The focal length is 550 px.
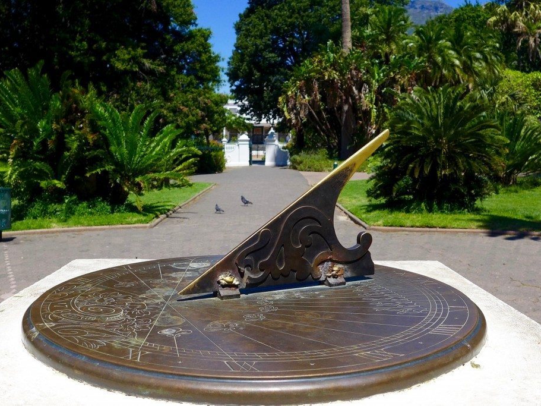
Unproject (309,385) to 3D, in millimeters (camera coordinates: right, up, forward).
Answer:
(223, -1052, 3151)

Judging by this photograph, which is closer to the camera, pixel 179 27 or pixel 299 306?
pixel 299 306

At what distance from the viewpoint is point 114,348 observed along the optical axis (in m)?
3.64

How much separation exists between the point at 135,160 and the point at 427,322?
30.6ft

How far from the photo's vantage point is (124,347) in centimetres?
366

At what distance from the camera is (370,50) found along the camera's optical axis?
34818 mm

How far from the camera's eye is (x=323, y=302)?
15.3ft

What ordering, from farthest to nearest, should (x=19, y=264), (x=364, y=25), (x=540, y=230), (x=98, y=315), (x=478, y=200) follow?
(x=364, y=25)
(x=478, y=200)
(x=540, y=230)
(x=19, y=264)
(x=98, y=315)

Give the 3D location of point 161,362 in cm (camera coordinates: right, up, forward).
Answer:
(-68, -99, 339)

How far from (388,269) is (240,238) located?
4.76m

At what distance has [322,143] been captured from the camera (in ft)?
126

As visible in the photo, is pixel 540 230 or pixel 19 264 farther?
pixel 540 230

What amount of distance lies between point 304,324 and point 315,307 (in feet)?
1.49

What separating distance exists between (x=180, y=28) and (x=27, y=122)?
68.5 ft

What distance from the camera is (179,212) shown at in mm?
14741

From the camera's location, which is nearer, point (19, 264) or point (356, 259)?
point (356, 259)

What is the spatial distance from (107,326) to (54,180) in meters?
8.61

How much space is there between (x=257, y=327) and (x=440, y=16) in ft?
142

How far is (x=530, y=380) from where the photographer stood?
3561mm

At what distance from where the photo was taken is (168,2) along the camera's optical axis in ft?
94.1

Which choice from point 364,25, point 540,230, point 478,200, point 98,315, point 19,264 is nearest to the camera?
point 98,315

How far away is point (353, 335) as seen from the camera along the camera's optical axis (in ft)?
12.7

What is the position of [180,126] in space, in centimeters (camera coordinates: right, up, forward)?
(-466, 393, 2814)
